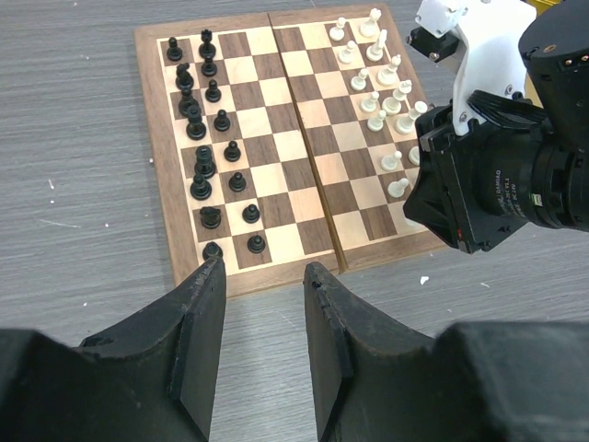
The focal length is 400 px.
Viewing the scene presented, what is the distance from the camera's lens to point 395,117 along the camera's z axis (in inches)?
16.51

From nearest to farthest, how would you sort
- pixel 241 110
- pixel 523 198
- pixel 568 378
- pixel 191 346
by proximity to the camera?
pixel 568 378 → pixel 191 346 → pixel 523 198 → pixel 241 110

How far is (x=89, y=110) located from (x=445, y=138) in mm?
336

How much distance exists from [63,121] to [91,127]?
1.09 inches

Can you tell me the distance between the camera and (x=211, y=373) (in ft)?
0.378

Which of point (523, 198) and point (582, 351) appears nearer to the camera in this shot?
point (582, 351)

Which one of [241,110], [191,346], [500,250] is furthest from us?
[500,250]

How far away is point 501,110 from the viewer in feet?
0.795

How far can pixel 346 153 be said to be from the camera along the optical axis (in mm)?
394

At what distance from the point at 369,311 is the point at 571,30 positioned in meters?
0.138

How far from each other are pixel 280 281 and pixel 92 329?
166 millimetres

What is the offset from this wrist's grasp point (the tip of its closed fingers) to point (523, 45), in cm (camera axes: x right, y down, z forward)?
(10.5, -9.0, 1.9)

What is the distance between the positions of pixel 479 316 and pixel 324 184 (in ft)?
0.656

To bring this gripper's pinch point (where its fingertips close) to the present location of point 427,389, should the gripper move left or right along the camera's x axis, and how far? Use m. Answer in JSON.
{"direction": "right", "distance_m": 0.026}

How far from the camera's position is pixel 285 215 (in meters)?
0.364

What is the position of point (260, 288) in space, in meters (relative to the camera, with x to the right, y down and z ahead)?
(-0.030, 0.058, 0.342)

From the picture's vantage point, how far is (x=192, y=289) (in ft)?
0.360

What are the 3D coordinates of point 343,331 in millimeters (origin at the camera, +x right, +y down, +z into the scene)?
(10, 22, 81)

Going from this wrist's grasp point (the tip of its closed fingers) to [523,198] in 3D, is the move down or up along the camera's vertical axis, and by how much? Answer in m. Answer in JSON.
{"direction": "up", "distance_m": 0.031}

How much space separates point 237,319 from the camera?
0.354 m

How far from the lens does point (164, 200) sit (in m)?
0.348

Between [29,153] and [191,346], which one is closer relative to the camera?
[191,346]

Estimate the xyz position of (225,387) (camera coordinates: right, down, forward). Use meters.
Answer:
(-0.060, 0.142, 0.335)

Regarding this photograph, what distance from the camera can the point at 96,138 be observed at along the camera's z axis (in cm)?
37.9

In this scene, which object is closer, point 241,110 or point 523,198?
point 523,198

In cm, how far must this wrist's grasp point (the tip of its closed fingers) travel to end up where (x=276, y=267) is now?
20.1

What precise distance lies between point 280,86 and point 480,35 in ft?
0.719
